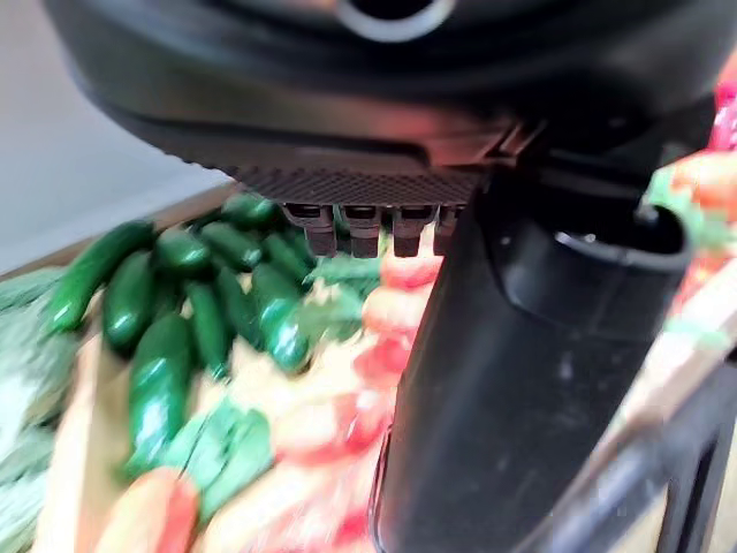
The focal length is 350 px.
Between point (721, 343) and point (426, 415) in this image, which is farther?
point (721, 343)

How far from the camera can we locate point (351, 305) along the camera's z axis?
1.011 feet

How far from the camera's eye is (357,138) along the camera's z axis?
53 mm

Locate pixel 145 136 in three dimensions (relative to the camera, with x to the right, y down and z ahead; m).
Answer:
(-0.039, -0.025, 0.056)

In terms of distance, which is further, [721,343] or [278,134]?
[721,343]

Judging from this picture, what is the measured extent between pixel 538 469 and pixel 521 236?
43 millimetres

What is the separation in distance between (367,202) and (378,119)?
3.3 centimetres

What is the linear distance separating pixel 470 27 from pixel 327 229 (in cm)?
10.3

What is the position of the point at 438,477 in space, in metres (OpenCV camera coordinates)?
(0.010, 0.038, 0.072)

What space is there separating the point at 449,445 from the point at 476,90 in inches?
2.30

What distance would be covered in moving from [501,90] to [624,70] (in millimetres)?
14

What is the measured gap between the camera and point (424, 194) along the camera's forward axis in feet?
0.23

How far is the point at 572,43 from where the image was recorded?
39 mm

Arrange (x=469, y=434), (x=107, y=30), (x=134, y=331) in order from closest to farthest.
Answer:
(x=107, y=30)
(x=469, y=434)
(x=134, y=331)

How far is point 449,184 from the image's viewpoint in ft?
0.22

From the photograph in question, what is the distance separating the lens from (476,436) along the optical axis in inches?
2.45

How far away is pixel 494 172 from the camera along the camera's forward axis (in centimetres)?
5.6

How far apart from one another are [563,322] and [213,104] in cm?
5.6

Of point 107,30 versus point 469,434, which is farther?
point 469,434

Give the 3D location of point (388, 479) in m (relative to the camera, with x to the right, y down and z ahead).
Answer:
(0.000, 0.046, 0.086)

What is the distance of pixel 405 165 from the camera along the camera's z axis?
5.9 centimetres

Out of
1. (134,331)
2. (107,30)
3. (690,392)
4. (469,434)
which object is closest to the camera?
(107,30)

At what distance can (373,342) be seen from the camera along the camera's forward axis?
269mm
